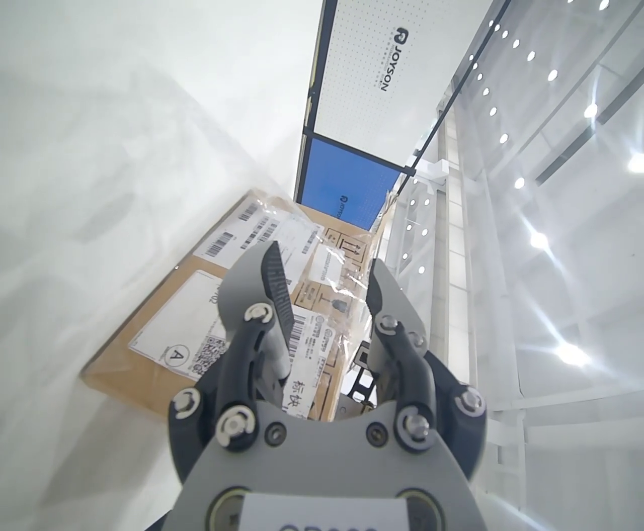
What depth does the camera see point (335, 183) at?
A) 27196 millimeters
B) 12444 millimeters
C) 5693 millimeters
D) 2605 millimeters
D) 2605 millimeters

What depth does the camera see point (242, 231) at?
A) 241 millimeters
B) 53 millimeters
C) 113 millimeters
A) 241 millimeters

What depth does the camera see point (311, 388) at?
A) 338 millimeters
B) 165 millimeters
B) 165 millimeters

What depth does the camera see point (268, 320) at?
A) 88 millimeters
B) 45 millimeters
A) 88 millimeters

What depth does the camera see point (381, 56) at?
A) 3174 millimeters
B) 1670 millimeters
B) 1670 millimeters

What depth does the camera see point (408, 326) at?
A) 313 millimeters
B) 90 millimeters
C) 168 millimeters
B) 90 millimeters

